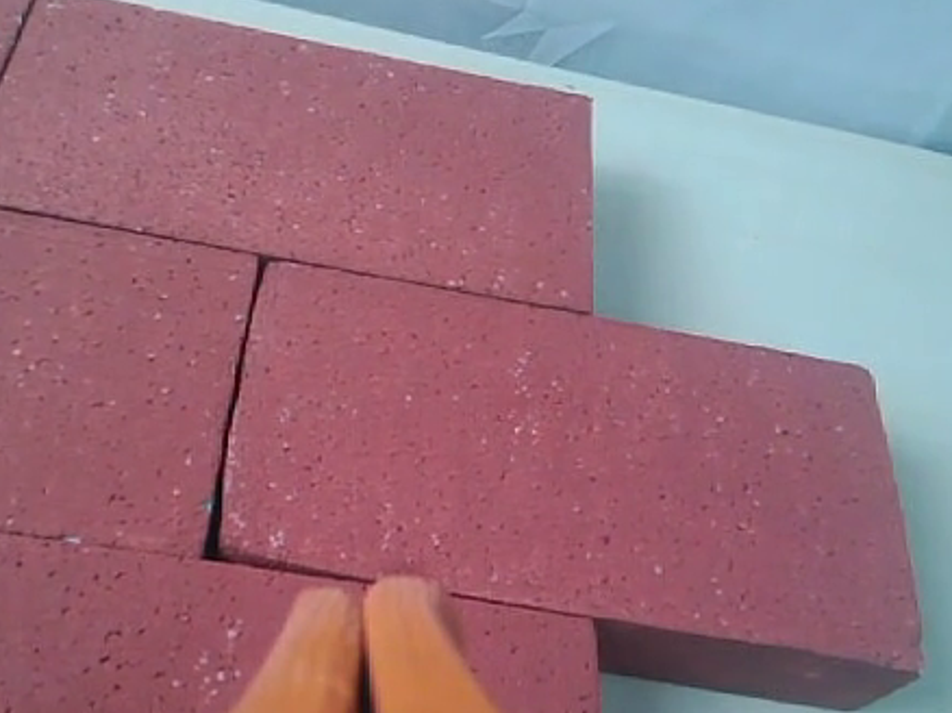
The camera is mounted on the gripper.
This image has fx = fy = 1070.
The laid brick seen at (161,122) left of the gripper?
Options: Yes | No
Yes

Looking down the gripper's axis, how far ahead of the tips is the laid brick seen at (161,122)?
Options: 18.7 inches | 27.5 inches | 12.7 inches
12.7 inches

